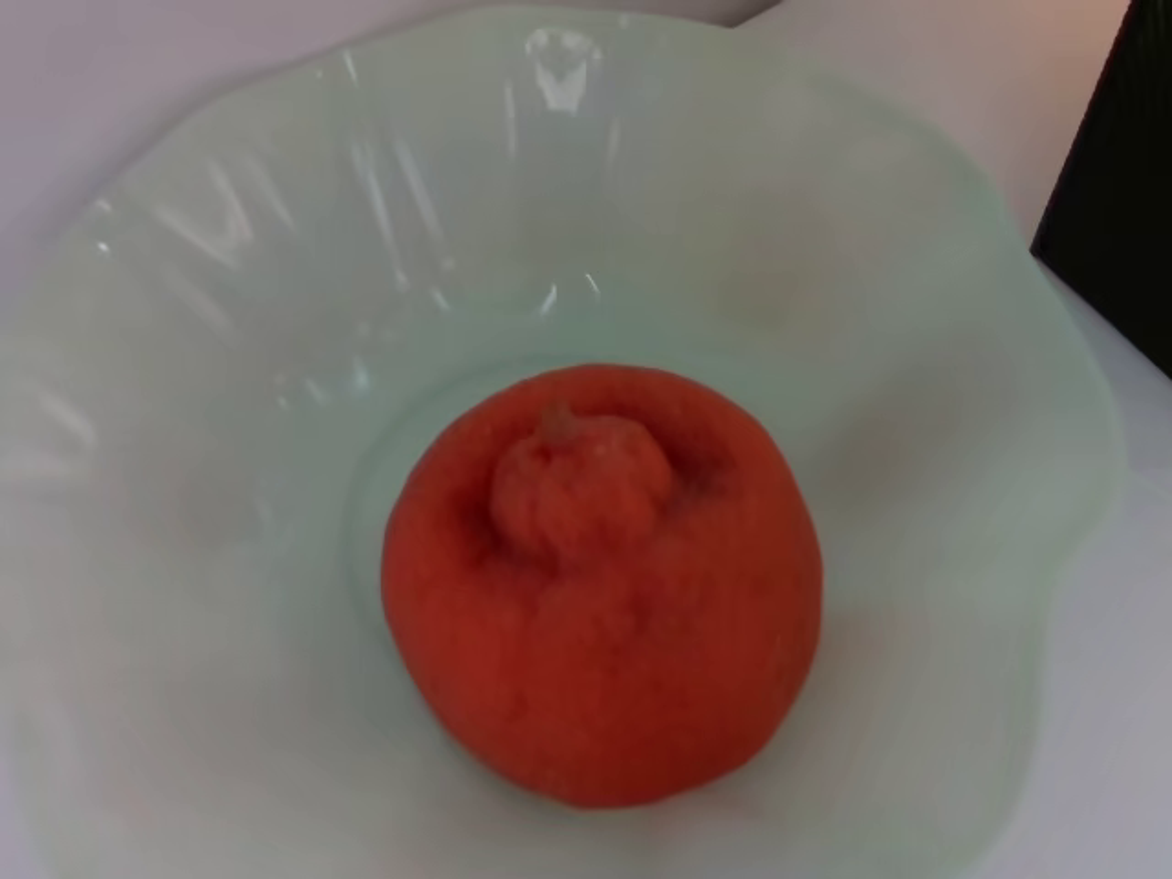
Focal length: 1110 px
**What's the distance from my viewpoint to the fruit plate at (1026,422)? A rough figure will do.**
8 inches.

**What width must the gripper clear to close on the orange at (605,586)? A rough figure will do.**
3 inches.

